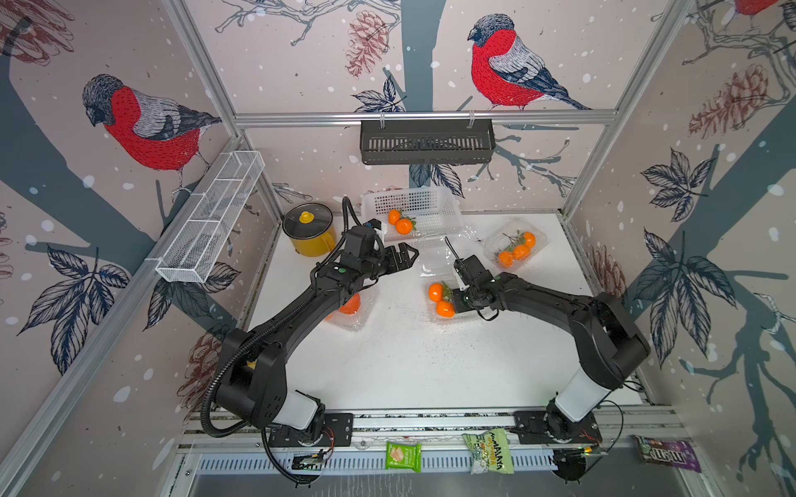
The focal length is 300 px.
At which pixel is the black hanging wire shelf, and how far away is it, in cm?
(382, 143), 95.5 cm
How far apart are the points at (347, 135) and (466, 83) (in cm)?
41.1
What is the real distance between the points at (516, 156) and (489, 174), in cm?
11.4
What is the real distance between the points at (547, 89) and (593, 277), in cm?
66.8
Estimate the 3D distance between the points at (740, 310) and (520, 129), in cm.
71.2
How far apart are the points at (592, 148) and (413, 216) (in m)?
0.680
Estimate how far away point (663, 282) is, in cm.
77.3
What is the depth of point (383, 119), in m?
0.920
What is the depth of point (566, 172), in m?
1.132
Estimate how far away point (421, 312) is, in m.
0.956
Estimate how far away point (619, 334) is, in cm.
49.7
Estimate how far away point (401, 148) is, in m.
1.072
